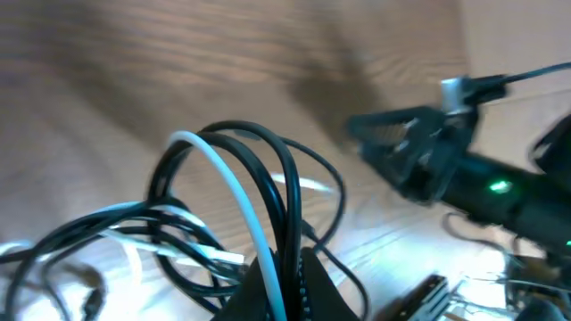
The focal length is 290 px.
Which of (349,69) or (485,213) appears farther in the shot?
(349,69)

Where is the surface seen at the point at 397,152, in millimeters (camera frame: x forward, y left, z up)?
(239, -90, 7)

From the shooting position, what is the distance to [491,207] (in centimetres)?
23.7

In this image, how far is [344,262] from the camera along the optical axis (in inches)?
16.60

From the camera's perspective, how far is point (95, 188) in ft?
0.786

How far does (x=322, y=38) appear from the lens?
0.428 metres

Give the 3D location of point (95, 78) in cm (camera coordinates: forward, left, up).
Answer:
(24.5, 16.4, 7.1)

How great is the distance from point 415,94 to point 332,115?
26.1 cm

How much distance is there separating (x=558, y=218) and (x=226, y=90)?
0.316 metres

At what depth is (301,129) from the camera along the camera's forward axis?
388mm

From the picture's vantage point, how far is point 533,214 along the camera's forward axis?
0.729 feet

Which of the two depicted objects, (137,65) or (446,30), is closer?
(137,65)

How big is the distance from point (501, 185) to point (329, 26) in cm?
32.5

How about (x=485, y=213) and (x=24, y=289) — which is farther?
(x=485, y=213)

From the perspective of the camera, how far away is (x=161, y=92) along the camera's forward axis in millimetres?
278

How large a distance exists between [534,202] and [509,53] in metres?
0.683

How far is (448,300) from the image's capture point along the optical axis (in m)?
0.568

